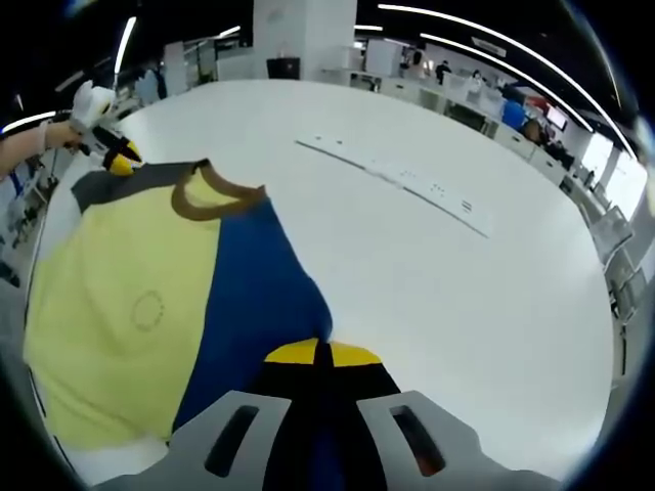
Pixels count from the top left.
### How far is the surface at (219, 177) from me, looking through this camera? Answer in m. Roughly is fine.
0.22 m

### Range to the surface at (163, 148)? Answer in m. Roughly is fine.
0.31 m

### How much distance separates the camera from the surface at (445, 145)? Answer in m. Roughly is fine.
0.36 m

